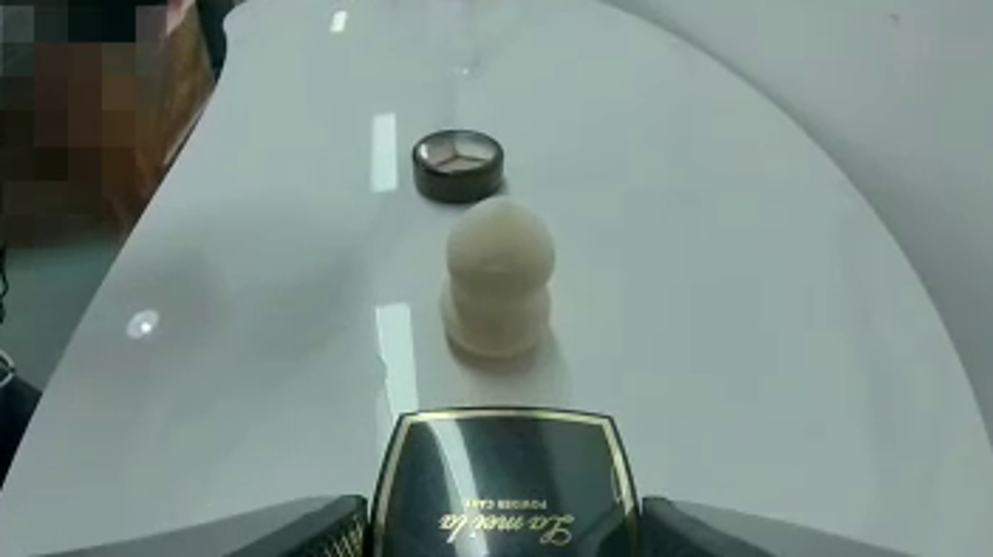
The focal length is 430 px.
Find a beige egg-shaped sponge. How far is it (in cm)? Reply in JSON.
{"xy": [496, 275], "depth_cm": 13.1}
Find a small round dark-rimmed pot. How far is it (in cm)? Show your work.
Pixel: (459, 162)
Edge pixels: (414, 168), (502, 168)
Size in the image = 502 − 414 = 88 px
Real size ≈ 4.5 cm
Depth = focal length × real size ÷ size in the image = 430 × 4.5 ÷ 88 = 22.0 cm
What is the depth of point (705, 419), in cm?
14.8
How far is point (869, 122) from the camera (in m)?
0.29
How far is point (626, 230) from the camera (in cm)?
21.5
